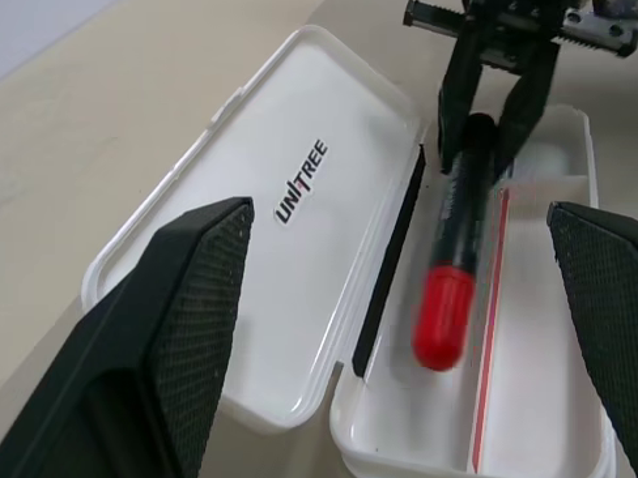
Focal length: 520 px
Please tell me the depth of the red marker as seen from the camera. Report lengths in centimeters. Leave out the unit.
17.6
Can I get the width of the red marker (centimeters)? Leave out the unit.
1.6
